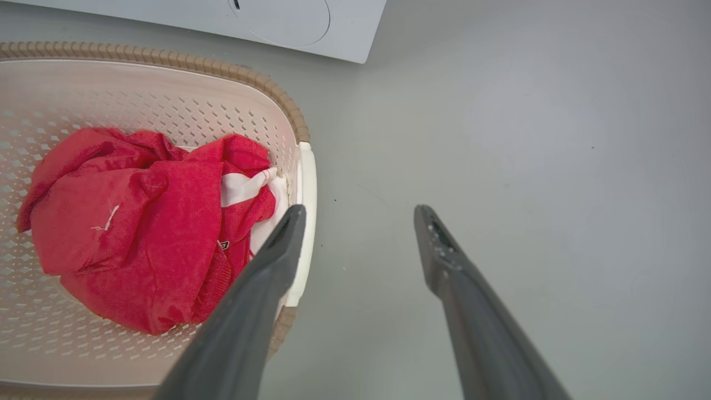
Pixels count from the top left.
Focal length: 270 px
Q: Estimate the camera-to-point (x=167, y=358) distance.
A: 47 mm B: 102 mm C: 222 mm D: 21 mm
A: C
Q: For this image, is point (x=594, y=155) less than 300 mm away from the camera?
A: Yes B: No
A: B
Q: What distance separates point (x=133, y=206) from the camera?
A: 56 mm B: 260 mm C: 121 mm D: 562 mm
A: B
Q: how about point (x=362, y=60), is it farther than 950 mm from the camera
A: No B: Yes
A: A
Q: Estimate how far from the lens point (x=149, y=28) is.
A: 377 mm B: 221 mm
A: A
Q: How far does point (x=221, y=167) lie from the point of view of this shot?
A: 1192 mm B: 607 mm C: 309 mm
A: C
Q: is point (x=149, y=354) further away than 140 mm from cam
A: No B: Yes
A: B
